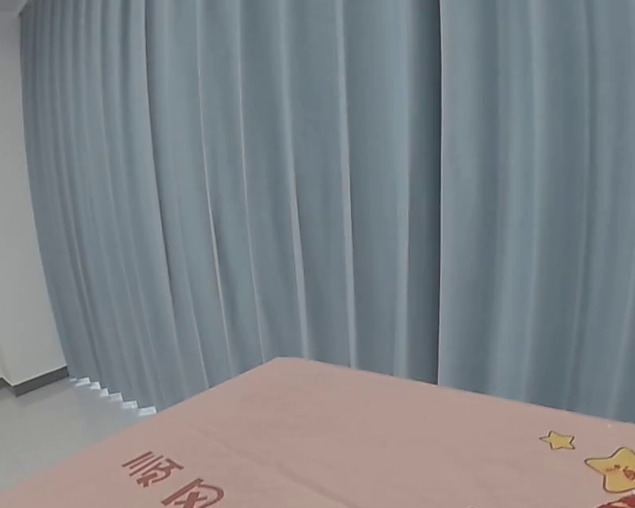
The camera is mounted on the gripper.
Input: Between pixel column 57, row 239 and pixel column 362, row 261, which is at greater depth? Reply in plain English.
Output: My answer is pixel column 57, row 239.
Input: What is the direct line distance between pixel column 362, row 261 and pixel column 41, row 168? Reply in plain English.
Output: 2.58 m
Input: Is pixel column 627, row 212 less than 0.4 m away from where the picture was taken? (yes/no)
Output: no
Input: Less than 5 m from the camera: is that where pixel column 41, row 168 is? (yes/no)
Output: yes
